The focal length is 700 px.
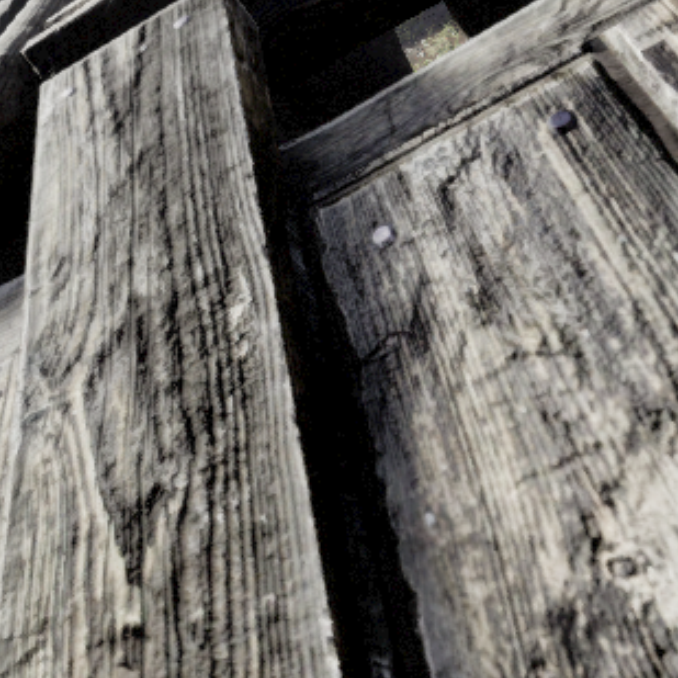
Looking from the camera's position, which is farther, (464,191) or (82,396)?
(82,396)

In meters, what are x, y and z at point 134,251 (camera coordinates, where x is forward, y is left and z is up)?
(1.09, 0.33, 0.14)

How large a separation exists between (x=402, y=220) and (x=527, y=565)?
0.47m

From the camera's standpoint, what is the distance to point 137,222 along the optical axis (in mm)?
1116

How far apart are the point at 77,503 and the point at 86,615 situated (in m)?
0.14

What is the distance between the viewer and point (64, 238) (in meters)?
1.19

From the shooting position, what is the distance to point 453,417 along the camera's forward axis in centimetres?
83

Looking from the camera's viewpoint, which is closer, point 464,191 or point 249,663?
point 249,663

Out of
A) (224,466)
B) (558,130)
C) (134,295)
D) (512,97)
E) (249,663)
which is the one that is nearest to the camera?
(249,663)

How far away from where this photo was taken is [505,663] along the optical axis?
708 millimetres

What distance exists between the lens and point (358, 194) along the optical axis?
3.44 ft

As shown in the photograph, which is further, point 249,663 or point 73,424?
point 73,424

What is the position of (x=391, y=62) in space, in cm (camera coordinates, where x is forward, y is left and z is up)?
(1036, -81, 430)

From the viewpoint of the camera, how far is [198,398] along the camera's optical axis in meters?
0.91

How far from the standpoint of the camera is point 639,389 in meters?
0.74

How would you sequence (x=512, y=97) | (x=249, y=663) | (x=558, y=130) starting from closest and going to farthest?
(x=249, y=663)
(x=558, y=130)
(x=512, y=97)

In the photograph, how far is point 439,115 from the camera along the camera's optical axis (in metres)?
1.15

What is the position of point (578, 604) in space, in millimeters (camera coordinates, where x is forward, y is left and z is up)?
(698, -214, -231)

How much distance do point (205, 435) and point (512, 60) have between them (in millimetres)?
778

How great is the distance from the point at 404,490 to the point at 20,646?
497 mm

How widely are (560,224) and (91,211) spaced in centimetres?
78

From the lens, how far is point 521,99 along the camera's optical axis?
97 cm

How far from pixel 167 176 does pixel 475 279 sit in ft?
1.79
